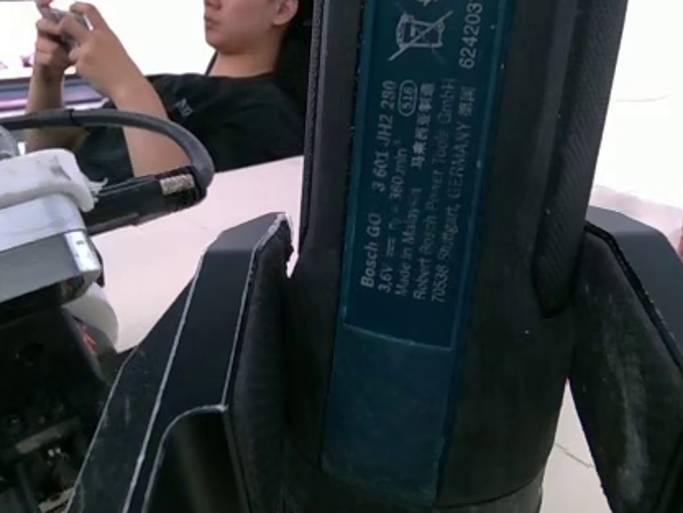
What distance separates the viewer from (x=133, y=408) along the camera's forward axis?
62mm

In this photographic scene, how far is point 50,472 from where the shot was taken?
0.145 m

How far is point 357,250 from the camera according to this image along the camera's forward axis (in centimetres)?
7.4

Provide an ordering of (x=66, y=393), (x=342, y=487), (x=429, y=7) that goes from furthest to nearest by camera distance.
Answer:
(x=66, y=393), (x=342, y=487), (x=429, y=7)

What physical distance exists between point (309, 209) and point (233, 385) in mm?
25

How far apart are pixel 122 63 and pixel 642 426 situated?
2.899 ft

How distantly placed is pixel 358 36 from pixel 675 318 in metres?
0.043

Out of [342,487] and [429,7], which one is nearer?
[429,7]

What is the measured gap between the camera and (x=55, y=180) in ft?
0.374

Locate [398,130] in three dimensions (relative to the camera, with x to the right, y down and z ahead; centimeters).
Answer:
(0.6, -1.4, 6.8)

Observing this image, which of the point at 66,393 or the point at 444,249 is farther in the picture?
the point at 66,393

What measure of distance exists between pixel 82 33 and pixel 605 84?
0.875 metres

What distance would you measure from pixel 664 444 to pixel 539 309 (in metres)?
0.019

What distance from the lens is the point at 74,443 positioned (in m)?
0.141

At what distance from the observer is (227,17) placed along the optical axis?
101.8 centimetres

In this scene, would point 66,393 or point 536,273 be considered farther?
point 66,393

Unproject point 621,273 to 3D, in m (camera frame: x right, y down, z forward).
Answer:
(0.030, 0.002, 0.069)

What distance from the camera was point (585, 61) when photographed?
0.210 feet

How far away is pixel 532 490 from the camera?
8.9cm

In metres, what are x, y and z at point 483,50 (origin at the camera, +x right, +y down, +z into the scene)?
(0.014, -0.021, 0.063)

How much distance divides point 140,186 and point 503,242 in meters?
0.093

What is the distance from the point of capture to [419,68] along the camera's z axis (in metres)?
0.065

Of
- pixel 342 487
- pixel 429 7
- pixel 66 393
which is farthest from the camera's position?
pixel 66 393
